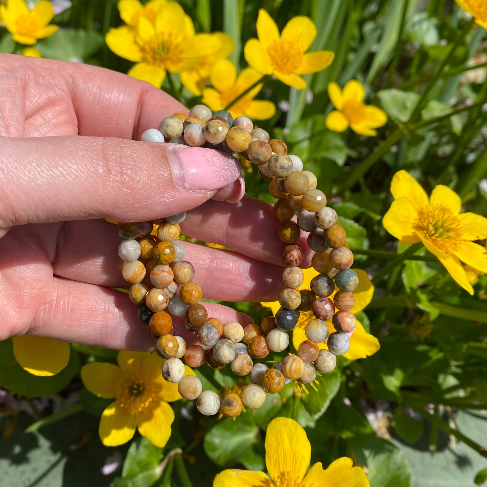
Prompt: i need the depth for the flower center at 439,227
In centimetres, please. Roughly is fine. Number only.
Response: 20

Prompt: The beaded bracelet at 290,297: how wide? In centimetres, please. Roughly is fine. Number only.
Response: 6

Prompt: How long is the yellow flower at 360,333 at its longest point? In centimetres, please. Roughly is fine. Number only.
Response: 4

